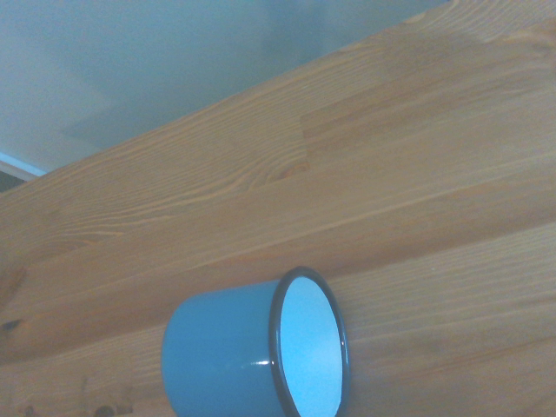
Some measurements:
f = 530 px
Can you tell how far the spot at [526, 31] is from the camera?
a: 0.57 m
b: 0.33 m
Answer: b
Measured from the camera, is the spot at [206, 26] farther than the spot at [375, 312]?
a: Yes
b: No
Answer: a
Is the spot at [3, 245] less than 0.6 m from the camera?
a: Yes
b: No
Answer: a
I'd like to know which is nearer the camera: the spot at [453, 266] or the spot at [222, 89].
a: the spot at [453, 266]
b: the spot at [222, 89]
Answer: a
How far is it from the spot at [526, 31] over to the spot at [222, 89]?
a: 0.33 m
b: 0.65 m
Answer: b
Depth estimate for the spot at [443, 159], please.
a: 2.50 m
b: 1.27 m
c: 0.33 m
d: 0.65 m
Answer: c
